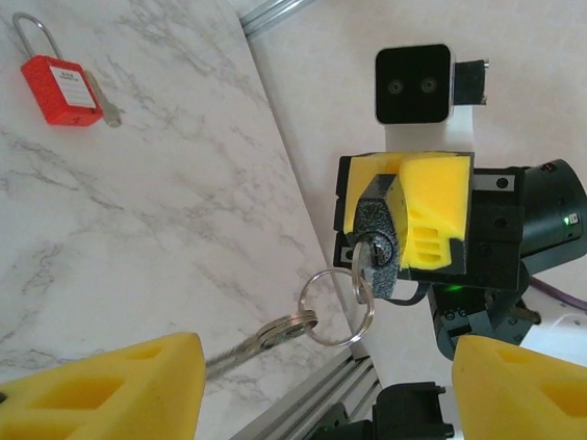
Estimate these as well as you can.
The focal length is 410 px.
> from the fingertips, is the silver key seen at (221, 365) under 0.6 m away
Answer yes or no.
yes
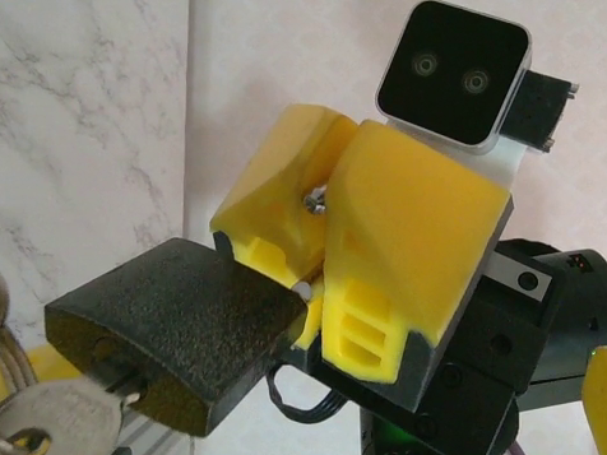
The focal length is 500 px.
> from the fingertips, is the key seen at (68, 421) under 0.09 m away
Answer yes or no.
yes
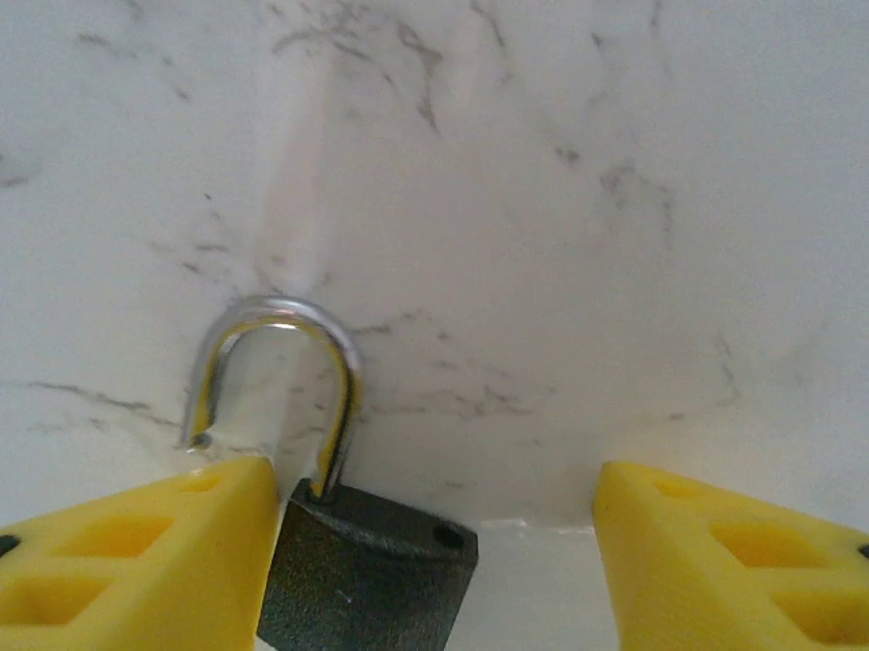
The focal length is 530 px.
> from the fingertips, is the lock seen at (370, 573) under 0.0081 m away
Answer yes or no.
no
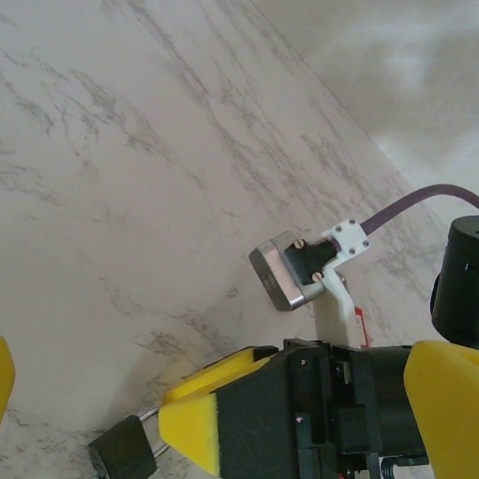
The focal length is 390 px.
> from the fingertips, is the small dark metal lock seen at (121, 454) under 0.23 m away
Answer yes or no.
yes
